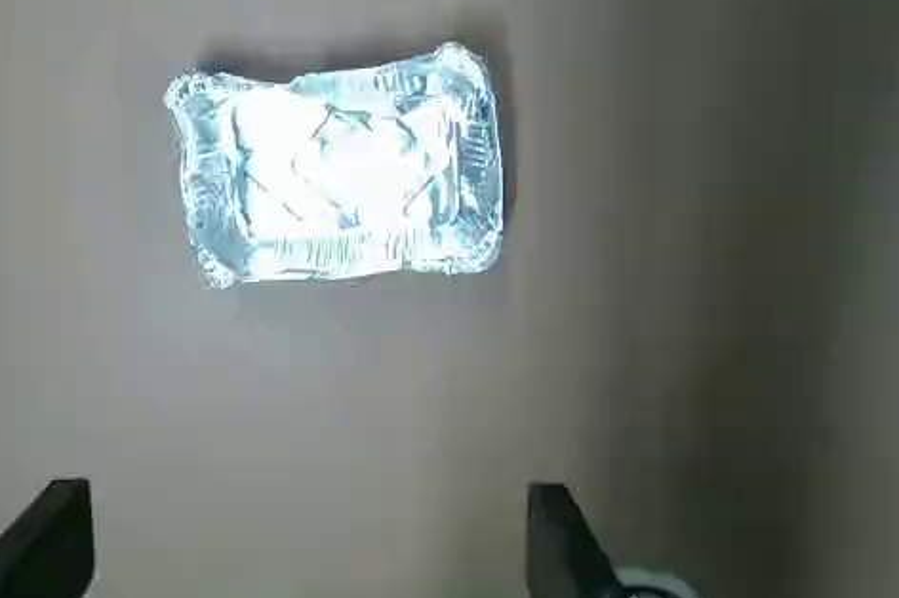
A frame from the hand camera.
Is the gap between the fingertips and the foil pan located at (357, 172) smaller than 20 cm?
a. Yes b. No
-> b. No
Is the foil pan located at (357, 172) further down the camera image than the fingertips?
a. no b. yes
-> a. no
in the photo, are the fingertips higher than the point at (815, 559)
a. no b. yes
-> b. yes
